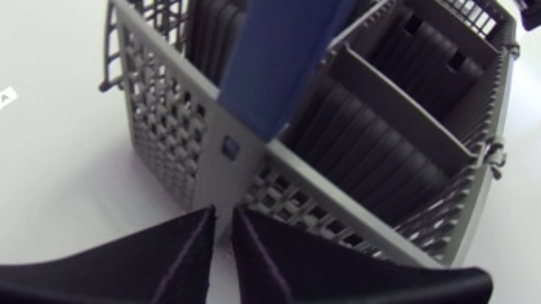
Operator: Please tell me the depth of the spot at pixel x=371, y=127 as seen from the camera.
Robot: The spot at pixel x=371, y=127 sits about 154 millimetres away.
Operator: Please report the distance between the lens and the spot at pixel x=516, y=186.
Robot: About 287 millimetres.
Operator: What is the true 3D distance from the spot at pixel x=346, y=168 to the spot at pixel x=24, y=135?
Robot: I get 197 millimetres.
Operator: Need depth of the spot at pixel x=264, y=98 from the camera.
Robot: 93 millimetres.
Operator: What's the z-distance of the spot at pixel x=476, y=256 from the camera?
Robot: Approximately 236 millimetres.
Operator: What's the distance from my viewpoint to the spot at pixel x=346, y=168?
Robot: Approximately 170 millimetres.
